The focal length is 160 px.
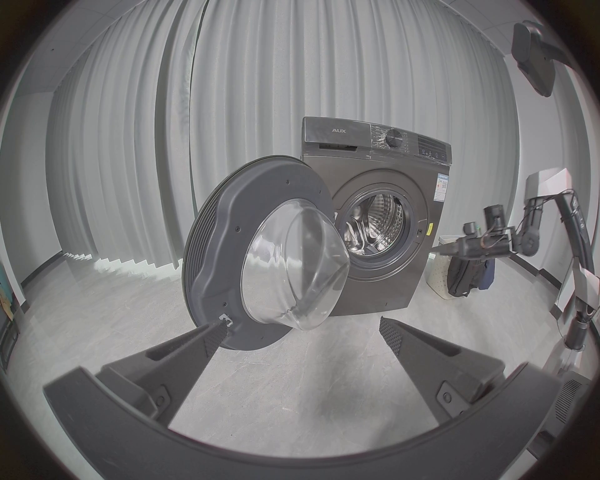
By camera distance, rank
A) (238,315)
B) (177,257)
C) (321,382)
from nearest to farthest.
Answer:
(238,315) → (321,382) → (177,257)

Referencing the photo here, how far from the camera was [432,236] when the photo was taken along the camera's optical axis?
1.915ft

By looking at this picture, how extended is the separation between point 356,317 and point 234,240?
0.760 metres

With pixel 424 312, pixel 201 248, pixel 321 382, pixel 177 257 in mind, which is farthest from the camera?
pixel 177 257

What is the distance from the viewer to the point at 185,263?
0.215 meters

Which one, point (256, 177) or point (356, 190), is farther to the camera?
point (356, 190)

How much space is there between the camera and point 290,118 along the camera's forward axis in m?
0.817

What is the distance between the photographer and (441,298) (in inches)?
31.68

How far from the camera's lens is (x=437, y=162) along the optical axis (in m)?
0.453

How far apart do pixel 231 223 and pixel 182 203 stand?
1.029 meters

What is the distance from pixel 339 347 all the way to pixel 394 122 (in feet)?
4.500

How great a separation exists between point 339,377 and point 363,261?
18.19 inches

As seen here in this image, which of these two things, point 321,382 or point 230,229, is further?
point 321,382

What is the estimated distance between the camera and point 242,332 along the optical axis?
0.278 m

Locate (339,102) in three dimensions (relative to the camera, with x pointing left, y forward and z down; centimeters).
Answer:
(-24.5, 79.7, -84.5)

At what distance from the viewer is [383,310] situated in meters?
0.748

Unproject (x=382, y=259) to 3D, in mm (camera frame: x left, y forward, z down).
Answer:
(-346, 638, 82)

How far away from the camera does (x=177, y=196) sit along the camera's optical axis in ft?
3.008

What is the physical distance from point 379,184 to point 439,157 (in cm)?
28.2

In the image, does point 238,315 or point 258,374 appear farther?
point 258,374

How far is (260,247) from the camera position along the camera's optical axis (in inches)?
10.07

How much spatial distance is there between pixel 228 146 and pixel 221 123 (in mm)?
150

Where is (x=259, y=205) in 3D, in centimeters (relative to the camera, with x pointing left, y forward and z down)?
(6.4, 25.1, -5.5)
